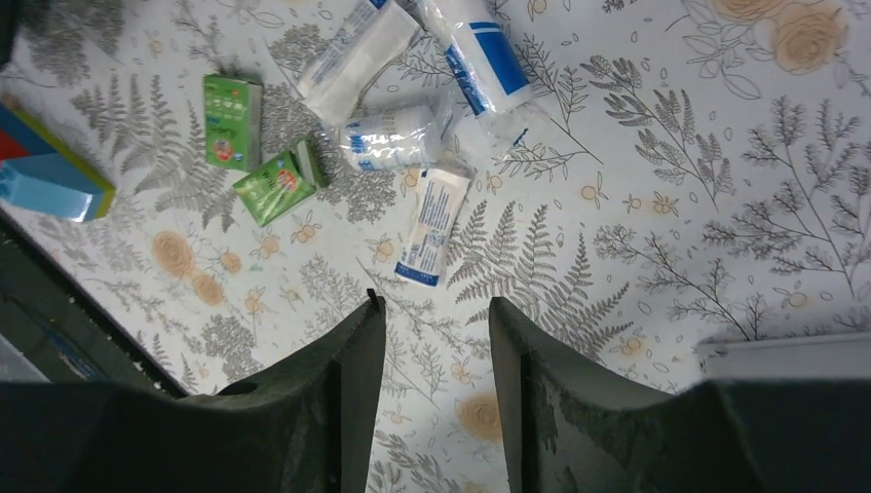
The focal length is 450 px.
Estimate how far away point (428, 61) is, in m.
0.263
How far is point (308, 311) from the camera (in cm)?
35.1
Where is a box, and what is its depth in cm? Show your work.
Position in the image: (231, 95)
Endpoints: (232, 78), (232, 168)
Size in pixels = 168 − 78 = 90 px
Actual size ≈ 5.9 cm
Distance = focal length × actual size ÷ size in pixels = 450 × 5.9 ÷ 90 = 29.5 cm
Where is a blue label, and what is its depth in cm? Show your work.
Position in the image: (455, 62)
Endpoints: (448, 48), (481, 112)
Size in pixels = √((481 − 448)² + (112 − 48)²) = 72 px
Actual size ≈ 3.7 cm
Distance = focal length × actual size ÷ size in pixels = 450 × 3.7 ÷ 72 = 23.1 cm
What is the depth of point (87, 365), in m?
0.445
